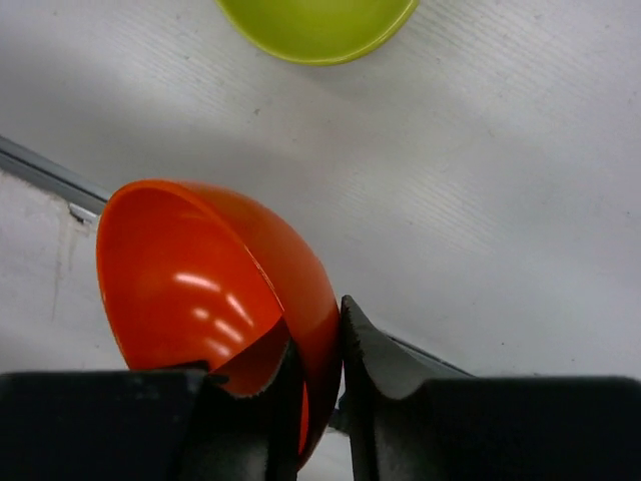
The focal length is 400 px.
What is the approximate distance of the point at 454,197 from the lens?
284mm

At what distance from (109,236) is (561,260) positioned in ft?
0.981

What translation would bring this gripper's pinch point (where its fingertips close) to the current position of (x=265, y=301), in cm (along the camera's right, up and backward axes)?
(-2.7, -0.7, -2.9)

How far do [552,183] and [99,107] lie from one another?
12.92 inches

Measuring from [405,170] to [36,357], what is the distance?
42.0 cm

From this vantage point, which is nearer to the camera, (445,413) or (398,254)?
(445,413)

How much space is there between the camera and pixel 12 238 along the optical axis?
340mm

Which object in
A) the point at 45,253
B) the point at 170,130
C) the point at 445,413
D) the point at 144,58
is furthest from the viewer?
the point at 45,253

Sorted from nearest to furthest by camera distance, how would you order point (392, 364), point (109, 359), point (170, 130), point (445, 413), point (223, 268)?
point (445, 413)
point (392, 364)
point (223, 268)
point (170, 130)
point (109, 359)

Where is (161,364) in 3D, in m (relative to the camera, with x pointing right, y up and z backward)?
(-0.076, -0.054, -0.179)

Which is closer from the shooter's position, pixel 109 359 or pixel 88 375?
pixel 88 375

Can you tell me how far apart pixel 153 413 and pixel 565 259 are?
327 mm

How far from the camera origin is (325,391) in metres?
0.113

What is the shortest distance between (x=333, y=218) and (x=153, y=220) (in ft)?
0.535

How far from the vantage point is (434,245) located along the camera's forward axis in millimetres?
303

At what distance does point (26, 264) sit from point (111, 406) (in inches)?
16.11

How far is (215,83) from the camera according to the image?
26.8cm

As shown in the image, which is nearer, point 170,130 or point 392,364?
point 392,364

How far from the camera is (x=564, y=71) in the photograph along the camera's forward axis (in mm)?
240

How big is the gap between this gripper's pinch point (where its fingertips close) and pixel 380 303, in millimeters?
192

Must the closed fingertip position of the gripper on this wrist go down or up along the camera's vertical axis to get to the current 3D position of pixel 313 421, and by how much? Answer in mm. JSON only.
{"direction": "down", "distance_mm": 31}

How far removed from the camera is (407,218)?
0.296 m

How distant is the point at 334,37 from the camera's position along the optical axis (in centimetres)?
21.5

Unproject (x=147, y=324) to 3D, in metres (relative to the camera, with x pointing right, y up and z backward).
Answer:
(-0.081, -0.035, -0.176)

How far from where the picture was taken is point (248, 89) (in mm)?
267

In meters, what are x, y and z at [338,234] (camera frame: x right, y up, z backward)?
(0.007, 0.009, -0.309)

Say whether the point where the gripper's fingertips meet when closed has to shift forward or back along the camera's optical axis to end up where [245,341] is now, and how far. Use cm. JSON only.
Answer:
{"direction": "forward", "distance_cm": 3.4}
